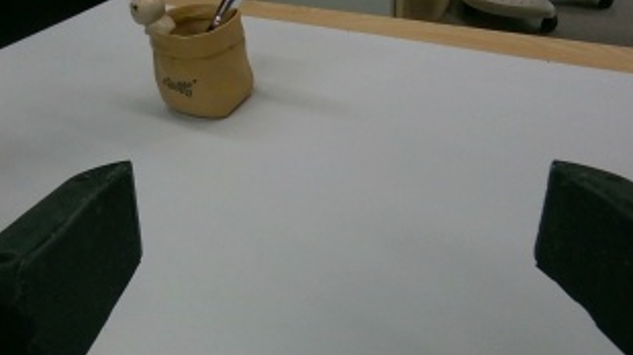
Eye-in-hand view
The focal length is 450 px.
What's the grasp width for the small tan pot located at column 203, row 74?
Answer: 0.073m.
